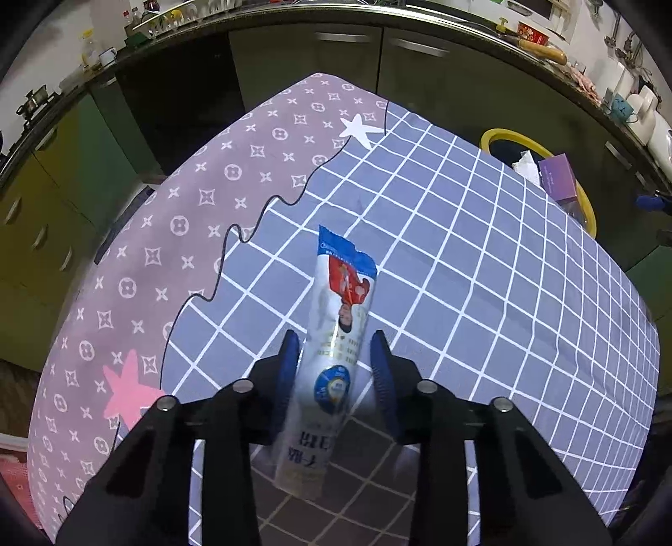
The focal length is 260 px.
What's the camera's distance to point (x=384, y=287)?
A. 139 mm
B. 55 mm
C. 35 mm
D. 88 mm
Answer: A
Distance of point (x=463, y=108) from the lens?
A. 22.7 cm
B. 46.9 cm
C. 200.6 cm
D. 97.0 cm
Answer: B
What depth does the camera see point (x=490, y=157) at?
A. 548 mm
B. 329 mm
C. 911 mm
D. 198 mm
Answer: D
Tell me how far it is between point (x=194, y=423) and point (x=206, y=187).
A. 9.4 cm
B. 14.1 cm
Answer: B
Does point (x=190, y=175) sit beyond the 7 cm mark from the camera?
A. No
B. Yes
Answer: B
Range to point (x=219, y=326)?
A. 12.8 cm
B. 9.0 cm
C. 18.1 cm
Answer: A
